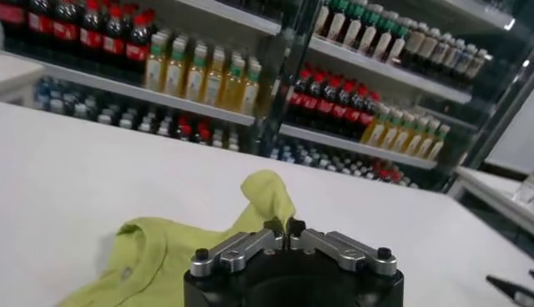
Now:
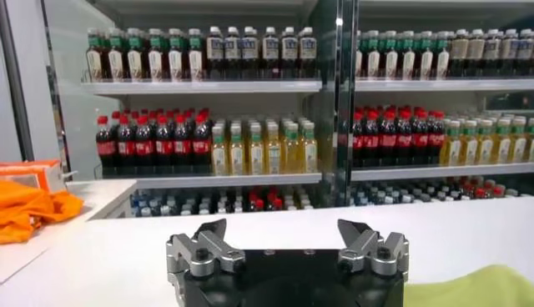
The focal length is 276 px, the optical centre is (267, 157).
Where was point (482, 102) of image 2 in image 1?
[417, 98]
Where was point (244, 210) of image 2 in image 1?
[169, 132]
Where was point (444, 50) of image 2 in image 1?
[402, 37]
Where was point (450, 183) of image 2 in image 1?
[364, 159]
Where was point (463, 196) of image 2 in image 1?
[369, 173]
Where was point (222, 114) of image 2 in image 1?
[169, 24]
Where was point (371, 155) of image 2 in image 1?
[306, 115]
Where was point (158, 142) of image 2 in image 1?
[83, 30]
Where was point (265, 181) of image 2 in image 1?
[199, 110]
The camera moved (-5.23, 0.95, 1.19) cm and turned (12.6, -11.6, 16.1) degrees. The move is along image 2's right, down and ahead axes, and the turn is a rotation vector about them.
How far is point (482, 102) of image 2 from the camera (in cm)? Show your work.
Same point in image 1: (417, 98)
Lens distortion: small
With the camera's turn undone = (417, 98) rotated by (-12.6, 11.6, -16.1) degrees = (473, 104)
Disparity in x = 473 - 482 = -9 px, too small to triangulate
Depth by eye ~ 146.1 cm
